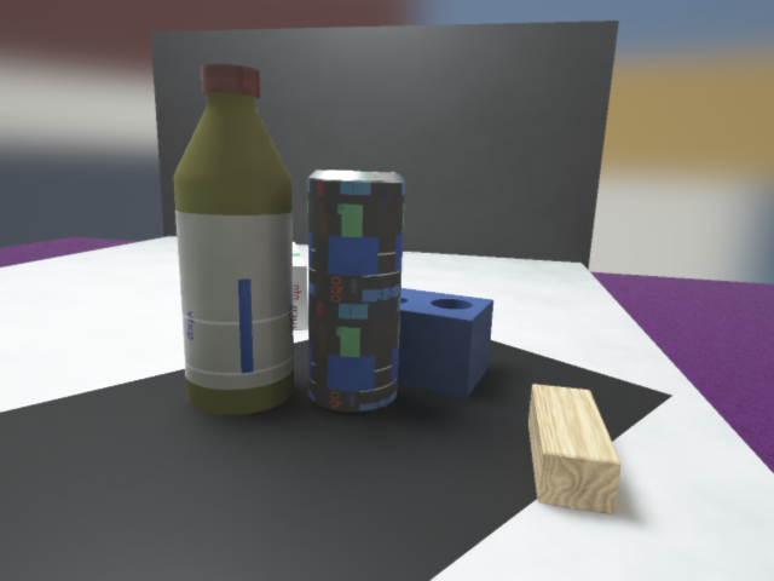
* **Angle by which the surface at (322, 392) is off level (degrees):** 90
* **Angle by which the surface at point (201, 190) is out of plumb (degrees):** 0
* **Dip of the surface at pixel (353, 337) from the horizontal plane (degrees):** 90
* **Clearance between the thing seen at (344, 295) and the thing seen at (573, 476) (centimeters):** 7.6
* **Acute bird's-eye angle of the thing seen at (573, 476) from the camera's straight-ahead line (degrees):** 11
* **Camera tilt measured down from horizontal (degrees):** 13
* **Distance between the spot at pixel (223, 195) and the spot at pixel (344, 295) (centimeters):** 7.9
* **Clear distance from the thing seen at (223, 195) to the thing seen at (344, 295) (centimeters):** 1.1
